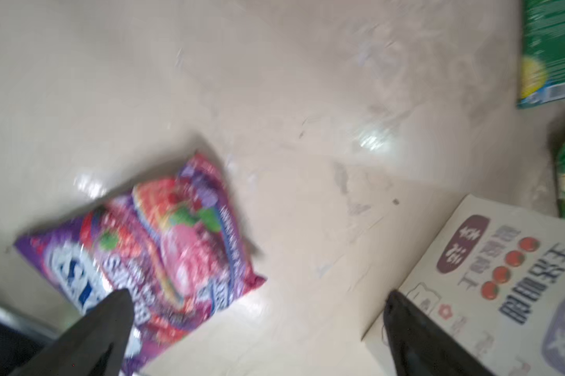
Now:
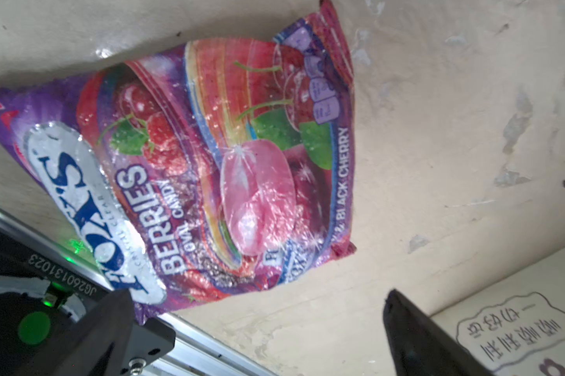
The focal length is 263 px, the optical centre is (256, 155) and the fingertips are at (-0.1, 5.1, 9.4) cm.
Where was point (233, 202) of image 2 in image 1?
[171, 263]
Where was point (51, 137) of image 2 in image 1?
[65, 252]
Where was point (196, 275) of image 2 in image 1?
[158, 319]
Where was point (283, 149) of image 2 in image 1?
[191, 226]
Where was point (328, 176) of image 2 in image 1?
[220, 235]
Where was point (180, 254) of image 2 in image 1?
[145, 306]
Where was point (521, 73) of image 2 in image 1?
[325, 151]
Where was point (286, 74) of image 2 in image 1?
[184, 189]
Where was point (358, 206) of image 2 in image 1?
[268, 252]
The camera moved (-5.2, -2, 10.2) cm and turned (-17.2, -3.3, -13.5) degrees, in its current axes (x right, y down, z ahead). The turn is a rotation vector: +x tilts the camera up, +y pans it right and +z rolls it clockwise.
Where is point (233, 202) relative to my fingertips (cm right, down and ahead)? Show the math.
Same point in image 1: (171, 263)
Lens distortion: small
Corrected for the turn = (171, 263) rotated by (17.2, 3.3, 13.5) degrees = (180, 159)
Shift in x = 180 - 233 = -53 px
Pixels from centre = 180 - 256 = -76 px
Depth = (focal length * move right - pixels from centre * move ahead) / shift = (263 * (-5.2) - (-76) * 10.2) / (-53) = (-1367.6 - (-775.2)) / (-53) = -592.4 / (-53) = 11.2 cm
Right of the camera: about -1.0 cm
Down from the camera: about 1.8 cm
From the fingertips = (right, down, depth) - fingertips = (-1.0, 1.8, 11.2) - (-0.1, 5.1, 9.4) = (-0.9, -3.3, 1.8) cm
Would the fingertips close on that exact spot? no
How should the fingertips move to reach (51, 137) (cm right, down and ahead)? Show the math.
Same point in image 1: (65, 252)
Lens distortion: small
Corrected for the turn = (65, 252) rotated by (17.2, 3.3, 13.5) degrees = (87, 127)
Shift in x = 87 - 51 = 36 px
Pixels from centre = 87 - 256 = -169 px
Depth = (focal length * move right - pixels from centre * move ahead) / shift = (263 * (-5.2) - (-169) * 10.2) / 36 = (-1367.6 - (-1723.8)) / 36 = 356.2 / 36 = 9.9 cm
Right of the camera = (x - centre x) * depth / focal length = (51 - 256) * 9.9 / 263 = -7.7 cm
Down from the camera = (y - centre y) * depth / focal length = (137 - 155) * 9.9 / 263 = -0.7 cm
From the fingertips = (right, down, depth) - fingertips = (-7.7, -0.7, 9.9) - (-0.1, 5.1, 9.4) = (-7.6, -5.8, 0.5) cm
Would the fingertips close on that exact spot? no
